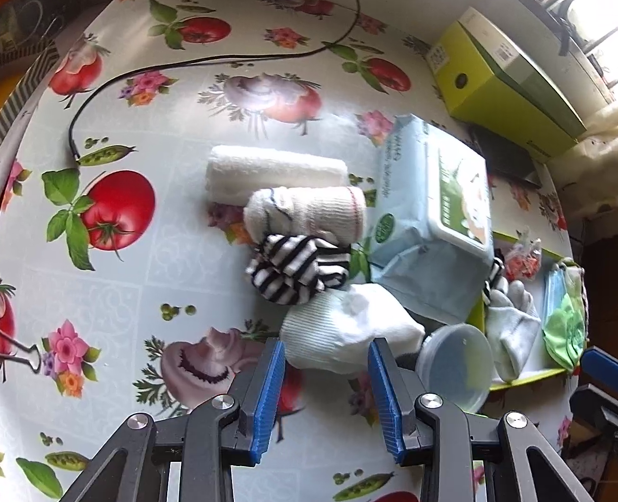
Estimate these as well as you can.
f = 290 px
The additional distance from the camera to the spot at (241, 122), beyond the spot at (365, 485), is 0.06 m.
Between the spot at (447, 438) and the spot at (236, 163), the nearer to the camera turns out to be the spot at (447, 438).
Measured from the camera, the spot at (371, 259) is 0.22 m away.
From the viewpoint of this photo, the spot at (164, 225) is 0.20 m away.
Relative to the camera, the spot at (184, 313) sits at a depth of 0.19 m.
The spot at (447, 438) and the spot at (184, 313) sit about 0.18 m from each other.
